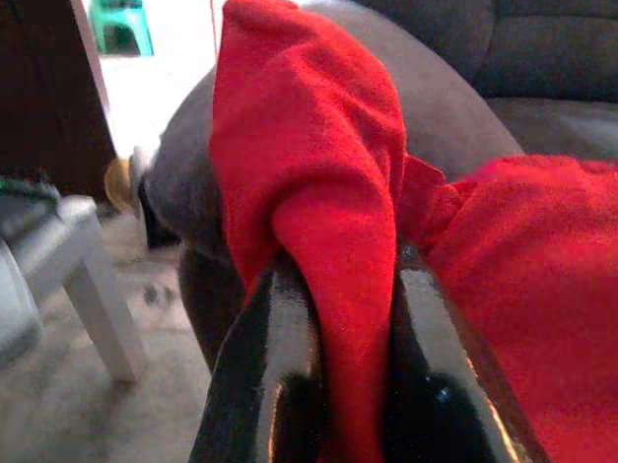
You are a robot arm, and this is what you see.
[request] Who's closer to the camera, the spot at pixel (391, 429) or the spot at pixel (118, 218)?
[reply] the spot at pixel (391, 429)
[request] does the camera sit more than 0.07m from the spot at pixel (476, 315)
Return a boolean.
[reply] true
[request] Camera-wise, the spot at pixel (371, 100) or the spot at pixel (343, 271), which is closer?
[reply] the spot at pixel (343, 271)
[request] Tell me if the spot at pixel (427, 196) is farther away than the spot at pixel (128, 232). Return a boolean.
[reply] false
[request] How far would I have to move to get from the spot at pixel (371, 100) to the spot at pixel (427, 196) in a straight line in m?
[reply] 0.032m
[request] Straight-line distance, the spot at pixel (391, 429) to the spot at pixel (128, 232) in m?
[reply] 1.091m
[request] What distance separates the spot at pixel (118, 218) from the spot at pixel (343, 271) in m?
[reply] 1.159m
